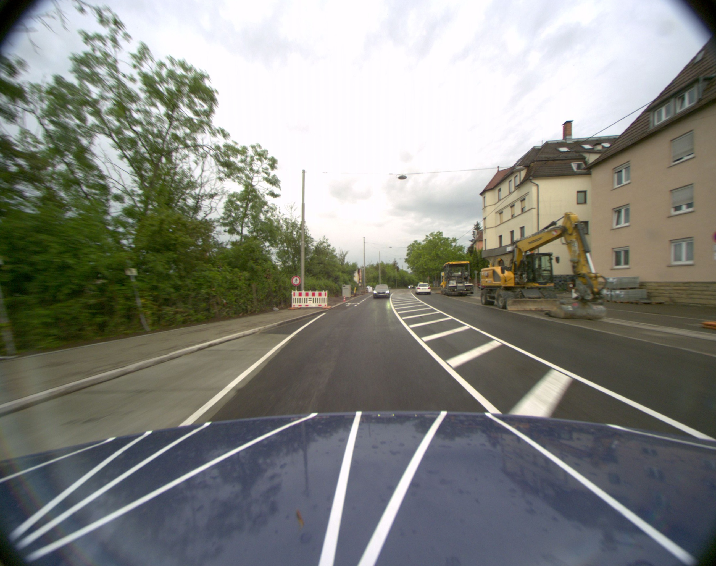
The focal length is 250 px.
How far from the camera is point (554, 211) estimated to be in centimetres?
2651

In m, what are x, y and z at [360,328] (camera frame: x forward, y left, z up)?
(9.34, -0.02, -1.58)

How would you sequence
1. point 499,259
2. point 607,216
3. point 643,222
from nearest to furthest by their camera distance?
1. point 643,222
2. point 607,216
3. point 499,259

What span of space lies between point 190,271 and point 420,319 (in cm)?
1000

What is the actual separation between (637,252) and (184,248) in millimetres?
24609

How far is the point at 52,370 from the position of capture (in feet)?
15.7

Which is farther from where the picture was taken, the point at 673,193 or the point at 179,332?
the point at 673,193

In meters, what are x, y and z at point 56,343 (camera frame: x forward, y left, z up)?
(6.86, 8.27, -1.58)

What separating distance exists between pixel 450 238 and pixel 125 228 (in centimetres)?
5514

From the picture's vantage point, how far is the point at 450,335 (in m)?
8.29

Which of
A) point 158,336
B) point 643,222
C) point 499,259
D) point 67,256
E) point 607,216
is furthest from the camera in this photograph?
point 499,259

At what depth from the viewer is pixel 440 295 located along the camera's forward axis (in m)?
32.4

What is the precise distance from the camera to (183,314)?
895 cm

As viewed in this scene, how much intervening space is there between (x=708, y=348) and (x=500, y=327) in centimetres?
481

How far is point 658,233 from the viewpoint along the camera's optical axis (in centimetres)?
1463

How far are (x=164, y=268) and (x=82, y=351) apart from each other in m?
3.39

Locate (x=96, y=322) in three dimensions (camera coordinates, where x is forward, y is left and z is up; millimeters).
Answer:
(6706, 7004, -966)

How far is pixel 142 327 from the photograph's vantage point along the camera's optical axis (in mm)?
7346

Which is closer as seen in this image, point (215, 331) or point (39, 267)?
point (39, 267)

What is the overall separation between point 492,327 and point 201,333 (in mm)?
10270

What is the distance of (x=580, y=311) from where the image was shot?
9.93 metres

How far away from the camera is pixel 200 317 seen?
9.52 metres

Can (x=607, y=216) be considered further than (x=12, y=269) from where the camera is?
Yes
